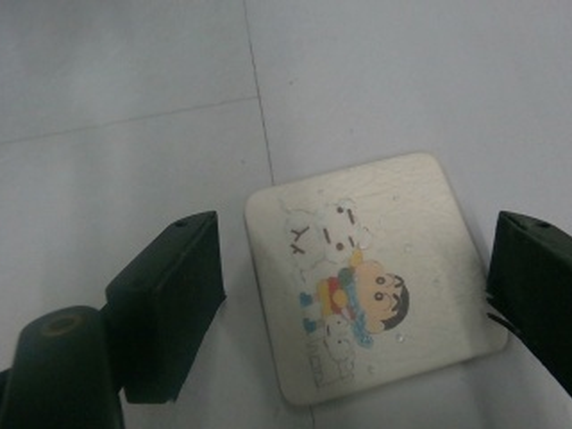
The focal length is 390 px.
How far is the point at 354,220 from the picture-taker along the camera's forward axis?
105 mm

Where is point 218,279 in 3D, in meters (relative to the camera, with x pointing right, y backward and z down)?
(-0.018, -0.107, 0.018)

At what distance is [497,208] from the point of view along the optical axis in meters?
0.106

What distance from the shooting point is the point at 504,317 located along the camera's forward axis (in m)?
0.092

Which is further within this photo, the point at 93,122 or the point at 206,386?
the point at 93,122

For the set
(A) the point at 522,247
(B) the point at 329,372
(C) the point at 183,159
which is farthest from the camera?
(C) the point at 183,159

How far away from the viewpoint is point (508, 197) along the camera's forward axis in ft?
0.349

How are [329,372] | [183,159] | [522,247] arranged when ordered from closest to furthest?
[522,247] → [329,372] → [183,159]

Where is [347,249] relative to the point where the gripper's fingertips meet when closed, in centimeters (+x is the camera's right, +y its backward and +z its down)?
(-0.3, 0.9, 0.3)

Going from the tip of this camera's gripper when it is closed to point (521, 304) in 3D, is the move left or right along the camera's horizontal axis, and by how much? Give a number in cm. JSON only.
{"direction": "right", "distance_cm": 2.7}

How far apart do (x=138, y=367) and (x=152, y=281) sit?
0.015m

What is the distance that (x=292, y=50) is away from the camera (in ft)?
0.435

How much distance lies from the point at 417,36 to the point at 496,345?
3.97 inches

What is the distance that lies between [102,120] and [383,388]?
11.8cm

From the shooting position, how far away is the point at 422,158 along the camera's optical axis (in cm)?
10.9

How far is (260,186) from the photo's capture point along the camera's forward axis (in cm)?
11.7

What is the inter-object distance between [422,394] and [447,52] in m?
0.106

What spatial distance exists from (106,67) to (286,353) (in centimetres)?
11.4

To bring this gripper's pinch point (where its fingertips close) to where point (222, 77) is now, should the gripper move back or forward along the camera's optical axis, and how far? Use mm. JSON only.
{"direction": "forward", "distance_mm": 21}

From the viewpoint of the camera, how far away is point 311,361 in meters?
0.093

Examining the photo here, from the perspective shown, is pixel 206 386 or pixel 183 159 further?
pixel 183 159

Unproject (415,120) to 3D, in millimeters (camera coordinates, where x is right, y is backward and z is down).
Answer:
(41, -118, -29)

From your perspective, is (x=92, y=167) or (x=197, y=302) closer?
(x=197, y=302)

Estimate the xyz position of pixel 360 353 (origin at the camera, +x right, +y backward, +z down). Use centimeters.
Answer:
(1.8, -9.2, 3.3)

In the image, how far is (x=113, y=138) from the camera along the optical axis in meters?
0.129

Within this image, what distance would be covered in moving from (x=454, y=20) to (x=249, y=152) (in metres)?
0.085

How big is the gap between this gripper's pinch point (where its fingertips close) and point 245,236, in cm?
3.0
